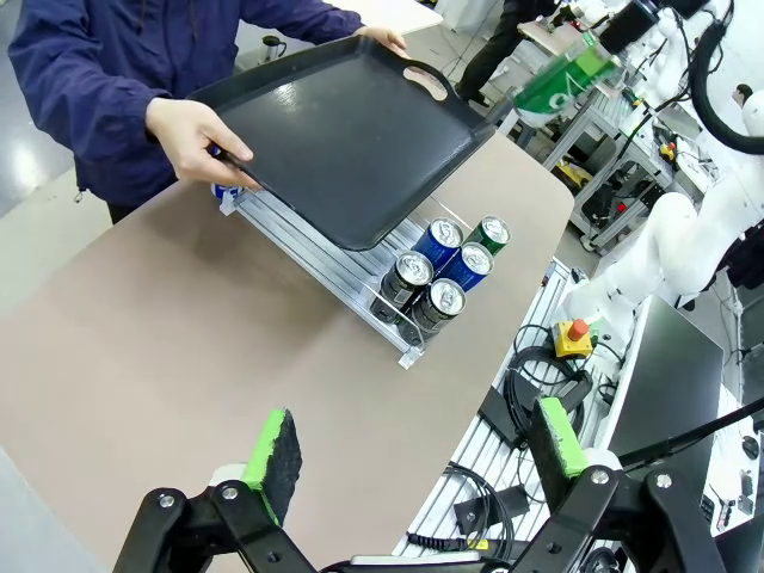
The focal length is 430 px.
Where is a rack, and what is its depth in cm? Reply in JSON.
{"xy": [351, 273], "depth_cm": 65.9}
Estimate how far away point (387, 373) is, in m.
0.608
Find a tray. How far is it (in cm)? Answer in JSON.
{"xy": [353, 128], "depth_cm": 58.3}
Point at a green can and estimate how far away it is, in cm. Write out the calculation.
Position in the image: (492, 233)
Endpoints: (477, 226), (501, 246)
Apparent size = sqrt((501 - 477)^2 + (246 - 226)^2) = 31 px
Actual size: about 4.5 cm
Distance = focal length * actual size / apparent size = 430 * 4.5 / 31 = 62.4 cm
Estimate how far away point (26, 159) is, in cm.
143.7
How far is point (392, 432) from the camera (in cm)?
56.6
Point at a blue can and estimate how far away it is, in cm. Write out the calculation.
Position in the image: (470, 265)
Endpoints: (454, 255), (481, 280)
Apparent size = sqrt((481 - 454)^2 + (280 - 255)^2) = 37 px
Actual size: about 5.0 cm
Distance = focal length * actual size / apparent size = 430 * 5.0 / 37 = 58.1 cm
